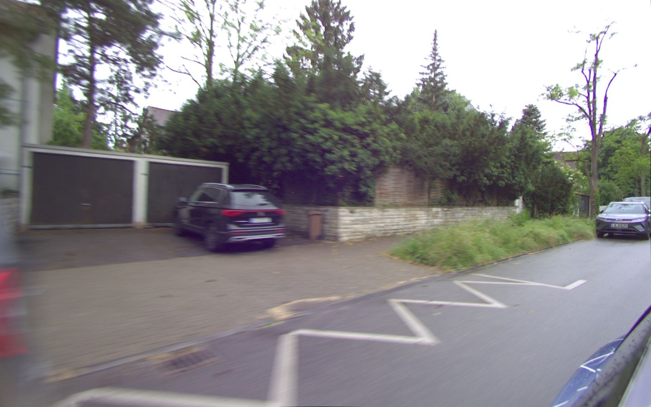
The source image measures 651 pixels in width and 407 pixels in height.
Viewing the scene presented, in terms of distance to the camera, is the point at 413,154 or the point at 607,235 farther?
the point at 607,235

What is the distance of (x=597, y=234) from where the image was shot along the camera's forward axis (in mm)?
15266

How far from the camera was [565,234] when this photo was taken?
44.0 feet

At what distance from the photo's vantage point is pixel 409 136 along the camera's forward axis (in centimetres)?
1578

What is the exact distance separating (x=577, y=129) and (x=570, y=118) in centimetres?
168

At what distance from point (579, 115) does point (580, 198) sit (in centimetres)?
1098

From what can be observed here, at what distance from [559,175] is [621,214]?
35.5 feet

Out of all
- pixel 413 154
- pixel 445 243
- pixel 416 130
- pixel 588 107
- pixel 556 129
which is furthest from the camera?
pixel 588 107

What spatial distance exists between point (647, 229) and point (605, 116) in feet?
29.8

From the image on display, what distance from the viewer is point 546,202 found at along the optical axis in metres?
24.7

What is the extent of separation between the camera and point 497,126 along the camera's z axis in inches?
635

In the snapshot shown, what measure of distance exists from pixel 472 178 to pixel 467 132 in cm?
258

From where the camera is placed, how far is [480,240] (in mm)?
8757

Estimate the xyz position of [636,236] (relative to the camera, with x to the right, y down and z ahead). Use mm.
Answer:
(14145, 1612, 15112)

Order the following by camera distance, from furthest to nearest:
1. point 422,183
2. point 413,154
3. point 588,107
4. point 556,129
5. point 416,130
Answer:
1. point 588,107
2. point 556,129
3. point 416,130
4. point 422,183
5. point 413,154

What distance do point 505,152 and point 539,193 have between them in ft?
44.6

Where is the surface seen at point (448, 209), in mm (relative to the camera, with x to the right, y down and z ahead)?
(5753, 414, 15262)

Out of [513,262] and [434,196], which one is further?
[434,196]

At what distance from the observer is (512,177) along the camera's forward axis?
58.4ft

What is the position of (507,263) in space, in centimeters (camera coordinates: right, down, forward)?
(468, 155, 847)

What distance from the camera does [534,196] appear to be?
81.9 ft

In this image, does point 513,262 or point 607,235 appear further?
point 607,235

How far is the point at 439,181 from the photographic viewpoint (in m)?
15.4
